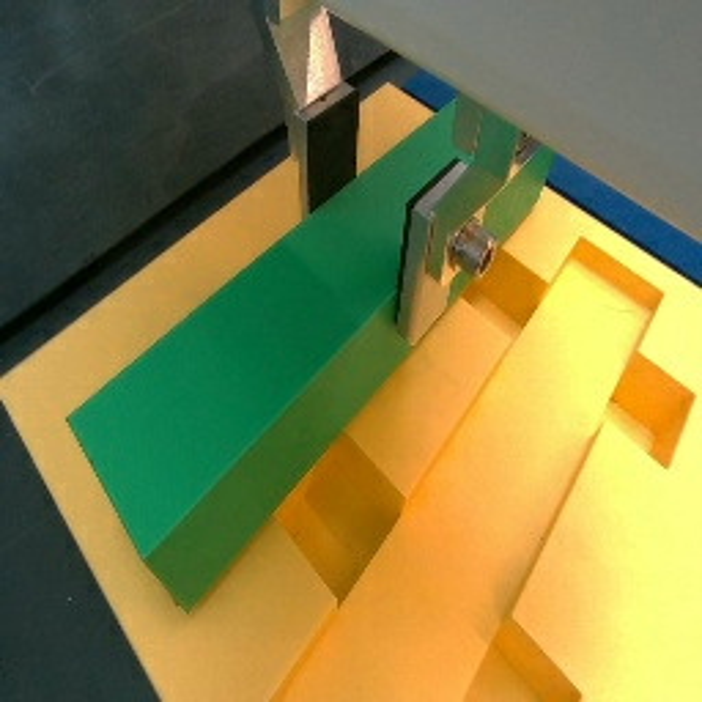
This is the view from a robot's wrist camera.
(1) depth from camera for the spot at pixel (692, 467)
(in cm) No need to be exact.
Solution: about 15 cm
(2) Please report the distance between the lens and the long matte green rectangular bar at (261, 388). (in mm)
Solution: about 109 mm
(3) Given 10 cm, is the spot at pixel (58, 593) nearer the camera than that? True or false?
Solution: false
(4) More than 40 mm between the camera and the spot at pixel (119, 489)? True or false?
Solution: true
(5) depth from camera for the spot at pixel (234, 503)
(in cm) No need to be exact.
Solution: about 11 cm
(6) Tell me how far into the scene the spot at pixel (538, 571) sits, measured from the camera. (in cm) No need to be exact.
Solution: about 13 cm
